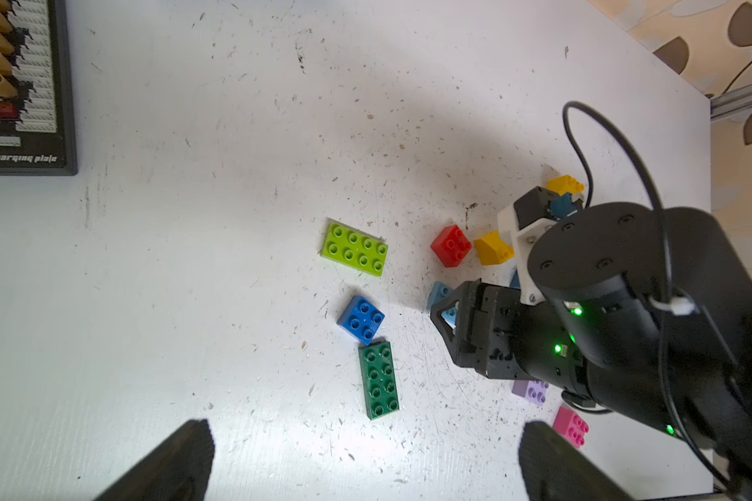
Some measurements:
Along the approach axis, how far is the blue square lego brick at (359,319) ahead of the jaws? Something like 18 cm.
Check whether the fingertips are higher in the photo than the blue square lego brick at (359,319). No.
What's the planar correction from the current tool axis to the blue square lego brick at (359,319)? The gripper should go 1 cm left and 10 cm down.
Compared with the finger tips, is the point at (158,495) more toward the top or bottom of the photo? The point at (158,495) is nearer the bottom of the photo than the finger tips.
